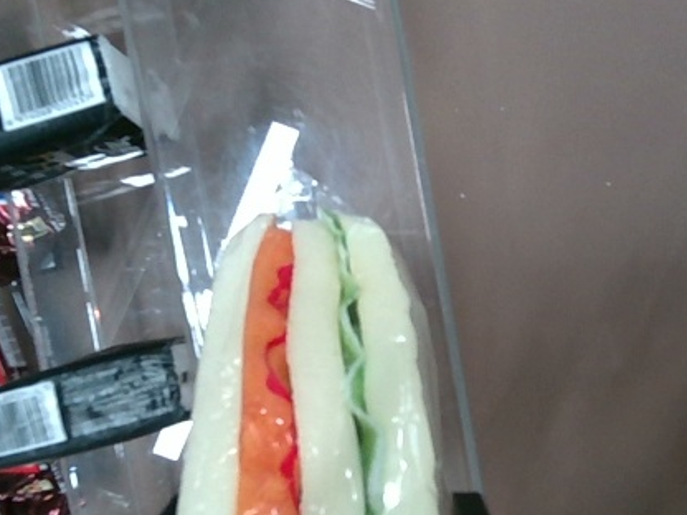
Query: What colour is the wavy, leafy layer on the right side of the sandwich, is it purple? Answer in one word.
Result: Green
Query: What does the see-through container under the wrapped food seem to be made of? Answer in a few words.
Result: Clear plastic
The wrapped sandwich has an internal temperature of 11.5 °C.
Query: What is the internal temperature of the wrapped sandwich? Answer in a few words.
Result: 11.5 °C
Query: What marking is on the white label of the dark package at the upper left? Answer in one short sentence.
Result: It has a barcode of black stripes.
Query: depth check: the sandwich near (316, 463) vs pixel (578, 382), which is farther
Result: pixel (578, 382)
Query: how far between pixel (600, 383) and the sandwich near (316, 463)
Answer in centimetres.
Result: approximately 24.2 centimeters
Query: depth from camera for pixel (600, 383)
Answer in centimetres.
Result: approximately 32.0 centimeters
